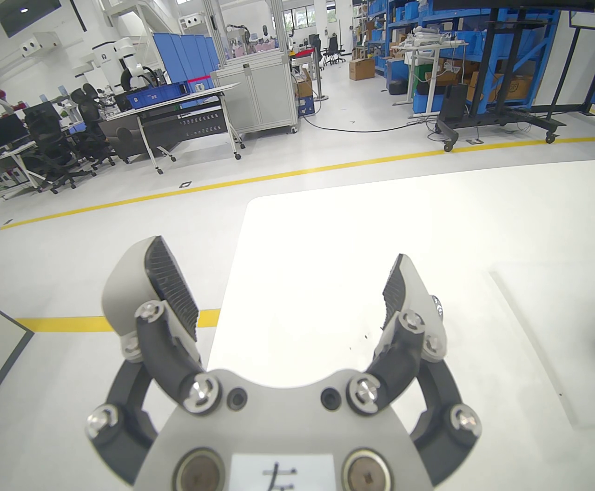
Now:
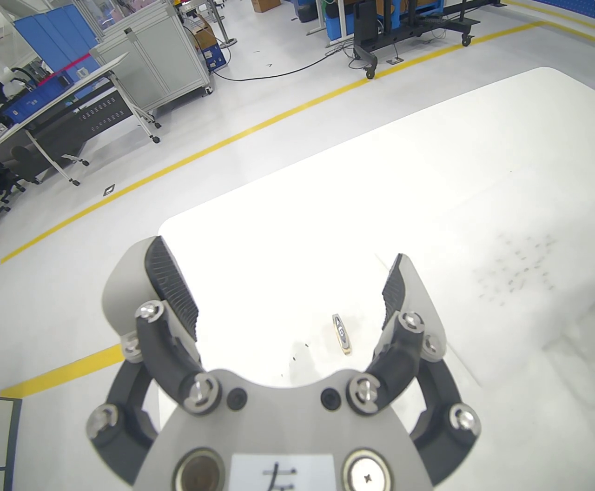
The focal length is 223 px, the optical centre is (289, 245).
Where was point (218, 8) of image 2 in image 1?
[320, 69]
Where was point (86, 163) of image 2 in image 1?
[174, 159]
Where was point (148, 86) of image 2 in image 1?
[246, 113]
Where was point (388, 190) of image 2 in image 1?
[481, 220]
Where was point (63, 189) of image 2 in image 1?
[147, 173]
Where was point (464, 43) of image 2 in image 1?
[547, 140]
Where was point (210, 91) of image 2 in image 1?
[295, 131]
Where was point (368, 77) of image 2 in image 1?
[445, 149]
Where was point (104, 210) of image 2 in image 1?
[175, 199]
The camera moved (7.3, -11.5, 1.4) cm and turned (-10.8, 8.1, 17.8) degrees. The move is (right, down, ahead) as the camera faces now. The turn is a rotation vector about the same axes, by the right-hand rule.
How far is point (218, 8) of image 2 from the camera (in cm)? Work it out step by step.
Same point in image 1: (320, 69)
Lens distortion: too large to triangulate
Estimated depth: about 525.3 cm
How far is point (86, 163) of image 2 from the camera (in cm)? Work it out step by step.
Same point in image 1: (174, 159)
Lens distortion: too large to triangulate
Estimated depth: about 253.5 cm
